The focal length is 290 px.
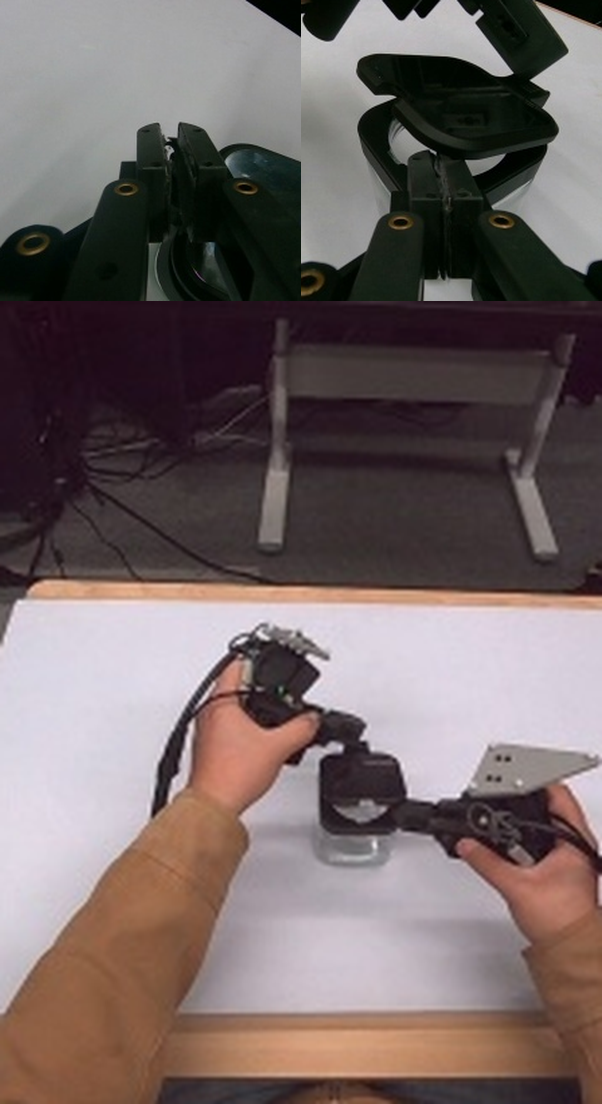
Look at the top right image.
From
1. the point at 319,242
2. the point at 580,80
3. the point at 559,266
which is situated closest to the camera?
the point at 559,266

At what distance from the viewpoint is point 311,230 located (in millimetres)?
184

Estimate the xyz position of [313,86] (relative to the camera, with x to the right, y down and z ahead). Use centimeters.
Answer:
(-14.5, -6.8, 29.2)

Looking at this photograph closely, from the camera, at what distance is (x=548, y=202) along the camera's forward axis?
21.5 cm

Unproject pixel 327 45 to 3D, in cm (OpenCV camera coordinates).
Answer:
(-15.7, -13.4, 35.1)

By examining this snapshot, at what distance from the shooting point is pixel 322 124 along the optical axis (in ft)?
0.836

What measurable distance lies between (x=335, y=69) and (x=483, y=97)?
0.228 m

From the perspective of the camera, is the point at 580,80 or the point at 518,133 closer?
the point at 518,133

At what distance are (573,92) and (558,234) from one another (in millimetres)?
164

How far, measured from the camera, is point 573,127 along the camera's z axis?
0.271 m

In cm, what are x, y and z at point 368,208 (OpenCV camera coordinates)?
(-5.8, 4.1, 19.9)

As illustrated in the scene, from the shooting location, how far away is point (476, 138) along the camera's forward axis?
123 millimetres

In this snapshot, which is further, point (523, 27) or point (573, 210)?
point (573, 210)

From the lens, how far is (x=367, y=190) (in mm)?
210

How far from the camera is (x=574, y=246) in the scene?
19.4 cm

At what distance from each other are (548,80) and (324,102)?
0.756 ft

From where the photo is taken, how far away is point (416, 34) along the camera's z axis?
0.379m

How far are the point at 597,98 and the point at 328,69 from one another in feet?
0.918

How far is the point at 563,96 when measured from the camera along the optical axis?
0.989 feet

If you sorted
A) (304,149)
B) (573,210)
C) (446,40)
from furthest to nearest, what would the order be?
(446,40) > (304,149) > (573,210)

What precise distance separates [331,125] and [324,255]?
124 millimetres

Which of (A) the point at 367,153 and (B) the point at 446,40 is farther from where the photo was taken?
(B) the point at 446,40

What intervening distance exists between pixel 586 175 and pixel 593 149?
30 mm
